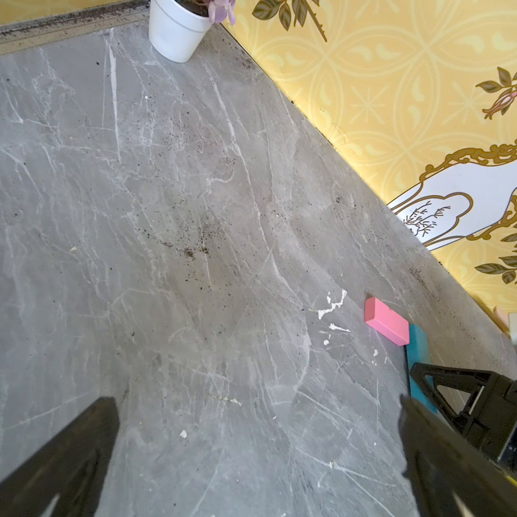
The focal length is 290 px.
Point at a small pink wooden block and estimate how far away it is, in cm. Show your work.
Position in the image: (386, 322)
Endpoints: (365, 305), (409, 338)
Size in pixels = sqrt((409 - 365)**2 + (338 - 305)**2) = 55 px
Physical size ~ 6.6 cm
Distance from the camera = focal length * physical size / size in pixels = 290 * 6.6 / 55 = 34.8 cm
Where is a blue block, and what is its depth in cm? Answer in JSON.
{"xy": [418, 354], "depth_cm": 33.6}
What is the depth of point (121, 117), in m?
0.264
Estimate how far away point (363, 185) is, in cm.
46.6
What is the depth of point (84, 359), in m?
0.178
